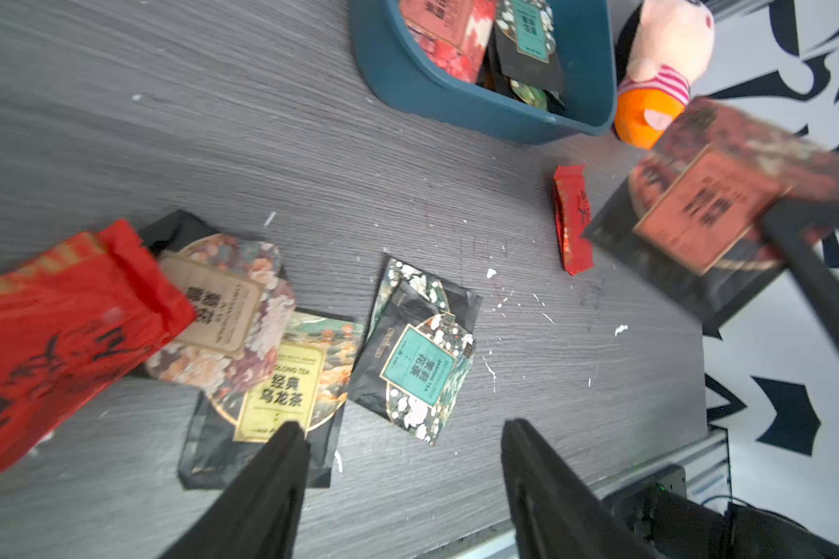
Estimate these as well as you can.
1. From the wrist camera view, how far is the orange-red label at (703, 211) from the fingertips in mm? No need to be exact.
183
